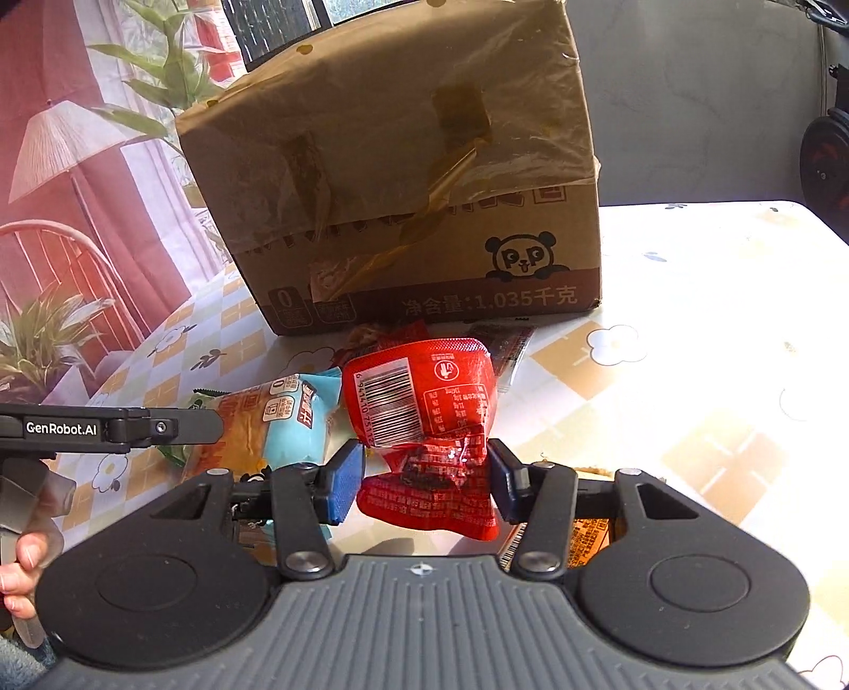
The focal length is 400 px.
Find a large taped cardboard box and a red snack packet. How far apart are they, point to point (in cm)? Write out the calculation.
Large taped cardboard box: at (405, 166), depth ≈ 22.3 cm
Red snack packet: at (419, 403), depth ≈ 13.8 cm
Difference in the image plane ≈ 13.1 cm
Depth difference = 22.3 - 13.8 = 8.5 cm
Total distance = sqrt(difference in the image plane^2 + depth difference^2) = sqrt(13.1^2 + 8.5^2) = 15.6 cm
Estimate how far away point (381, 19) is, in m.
0.163
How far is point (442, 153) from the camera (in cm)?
21.3
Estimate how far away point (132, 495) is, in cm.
24.5
